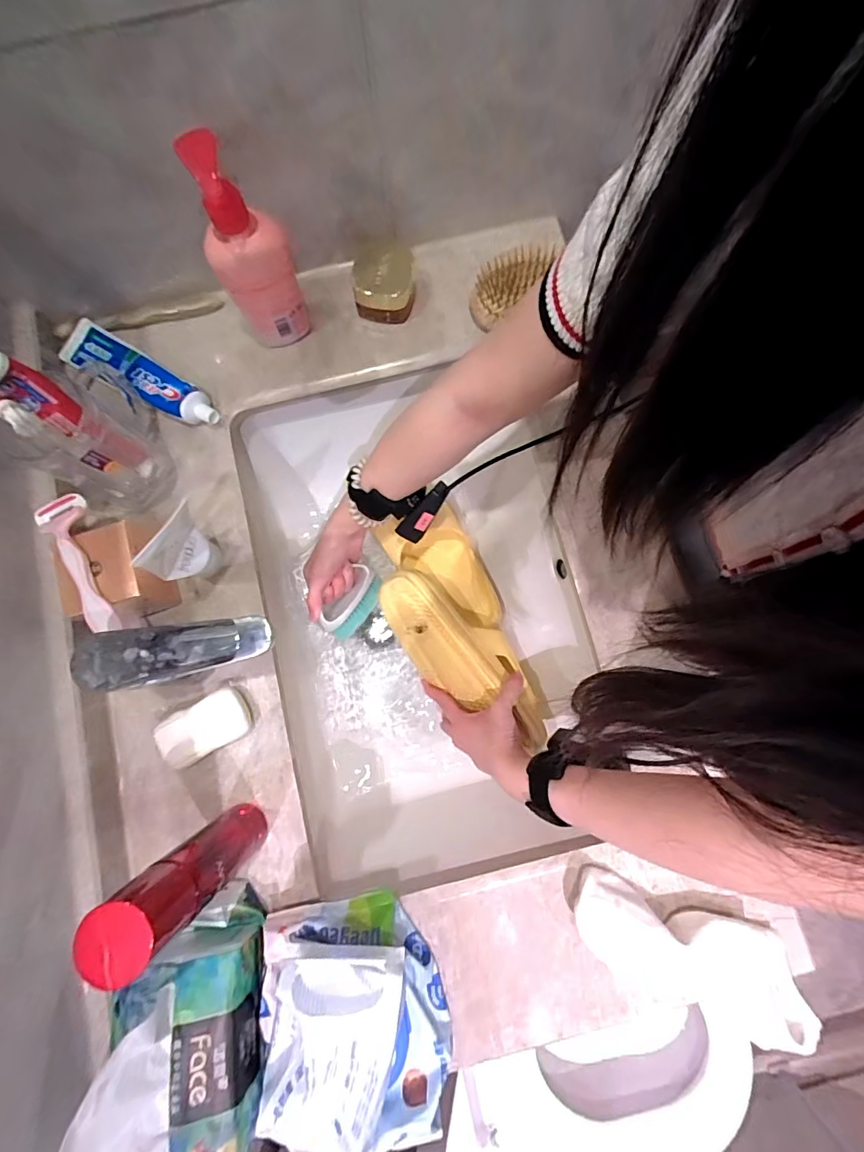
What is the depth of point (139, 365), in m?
0.47
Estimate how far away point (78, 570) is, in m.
0.39
